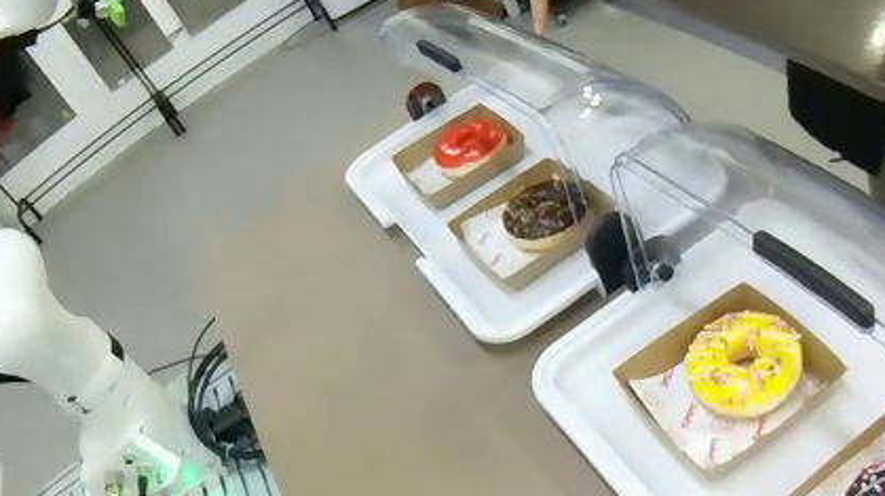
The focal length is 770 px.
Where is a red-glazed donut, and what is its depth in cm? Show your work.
Pixel: (474, 138)
Edge pixels: (435, 154), (504, 131)
Apparent span = √((504 - 435)² + (154 - 131)²) = 73 px
True span ≈ 8.9 cm
Depth = focal length × true span / apparent span = 770 × 8.9 / 73 = 93.9 cm
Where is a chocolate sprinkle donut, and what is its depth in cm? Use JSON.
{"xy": [543, 207], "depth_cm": 79.6}
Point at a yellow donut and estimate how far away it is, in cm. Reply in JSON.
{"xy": [746, 364], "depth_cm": 57.0}
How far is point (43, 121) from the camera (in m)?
3.716
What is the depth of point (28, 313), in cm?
81.8
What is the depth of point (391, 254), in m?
0.899
